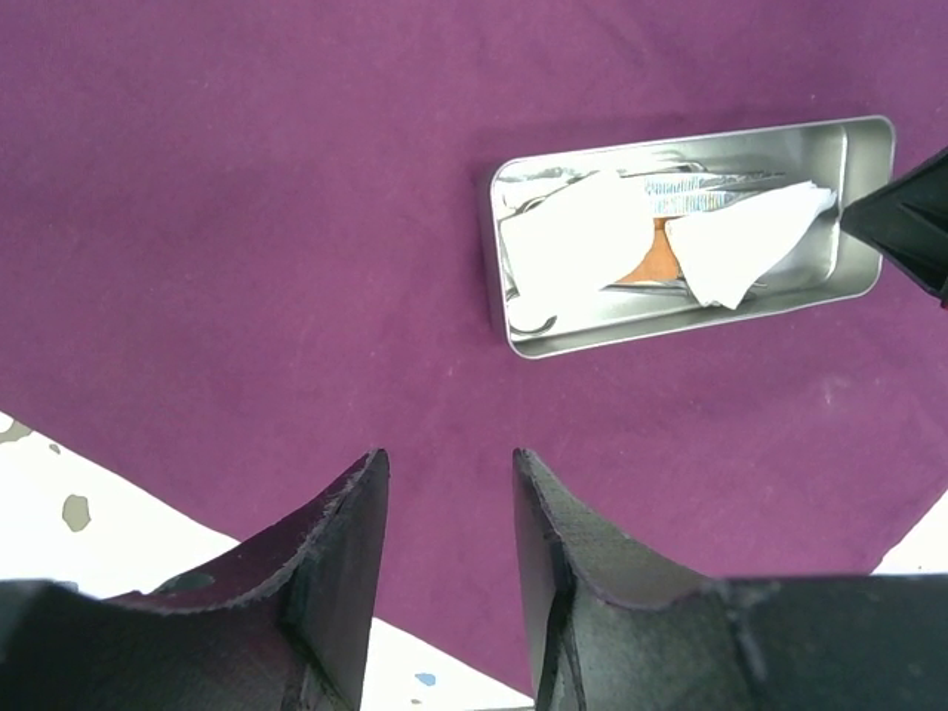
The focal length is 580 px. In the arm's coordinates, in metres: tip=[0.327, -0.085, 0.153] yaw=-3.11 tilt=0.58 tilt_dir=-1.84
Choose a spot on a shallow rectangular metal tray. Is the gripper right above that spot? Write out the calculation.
Shallow rectangular metal tray: at (682, 319)
Where the gripper would land: (408, 331)
Error right in the picture ≈ 0.140 m
Error up in the picture ≈ 0.002 m
Picture right, in the arm's axes = (cos(yaw), sin(yaw)) = (cos(-3.11), sin(-3.11)) = (-1.000, -0.032)
Picture up, in the arm's axes = (-sin(yaw), cos(yaw)) = (0.032, -1.000)
Move = error right × picture right + error up × picture up = 0.140 × (-1.000, -0.032) + 0.002 × (0.032, -1.000) = (-0.140, -0.006) m
New position = tip + move = (0.327, -0.085) + (-0.140, -0.006) = (0.187, -0.091) m
Length of the move = √((-0.140)² + (-0.006)²) = 0.140 m
Lined up (within 0.02 m)? 0.140 ≥ 0.02, so no
